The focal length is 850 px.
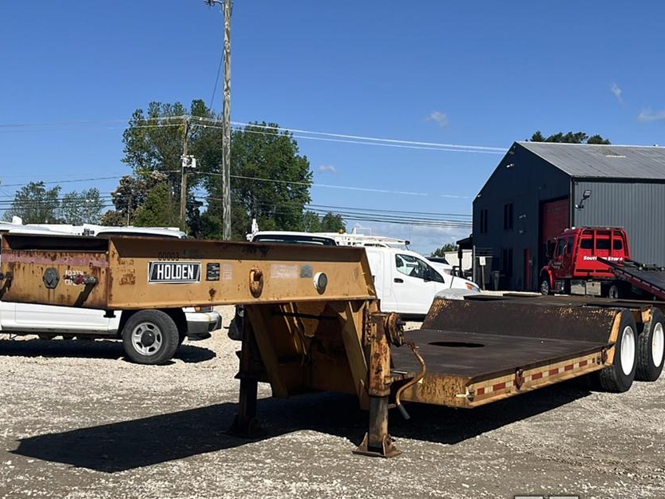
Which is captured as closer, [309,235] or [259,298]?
[259,298]

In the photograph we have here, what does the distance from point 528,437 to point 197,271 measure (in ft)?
12.7

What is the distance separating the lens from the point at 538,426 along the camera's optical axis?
841 centimetres

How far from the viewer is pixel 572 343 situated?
9.69 m

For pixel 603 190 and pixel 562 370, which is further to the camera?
pixel 603 190

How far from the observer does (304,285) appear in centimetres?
643

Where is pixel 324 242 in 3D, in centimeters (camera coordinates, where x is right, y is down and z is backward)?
(-17, -15, -1834)

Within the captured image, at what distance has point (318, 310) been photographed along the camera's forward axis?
736 centimetres

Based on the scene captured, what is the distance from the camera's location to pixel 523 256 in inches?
1780

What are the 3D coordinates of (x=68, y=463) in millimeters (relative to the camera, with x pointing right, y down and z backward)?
(-2066, 1674, -6719)

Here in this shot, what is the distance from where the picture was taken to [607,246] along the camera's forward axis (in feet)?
91.9

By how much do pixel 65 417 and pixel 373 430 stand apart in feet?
11.1

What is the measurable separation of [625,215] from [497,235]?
1196 cm

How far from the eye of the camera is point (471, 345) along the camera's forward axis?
9.43 meters

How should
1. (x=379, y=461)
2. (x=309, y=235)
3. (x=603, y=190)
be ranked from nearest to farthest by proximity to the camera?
(x=379, y=461)
(x=309, y=235)
(x=603, y=190)

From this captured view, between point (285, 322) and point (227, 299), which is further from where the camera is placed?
point (285, 322)

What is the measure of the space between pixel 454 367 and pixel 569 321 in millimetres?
3283

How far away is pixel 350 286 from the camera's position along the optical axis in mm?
6868

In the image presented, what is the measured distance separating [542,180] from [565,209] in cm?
344

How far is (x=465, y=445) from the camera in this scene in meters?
7.52

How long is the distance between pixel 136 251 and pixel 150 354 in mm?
7416

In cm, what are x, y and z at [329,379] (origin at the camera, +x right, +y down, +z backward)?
(-3, 119, -776)

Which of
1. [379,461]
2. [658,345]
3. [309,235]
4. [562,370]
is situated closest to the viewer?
[379,461]
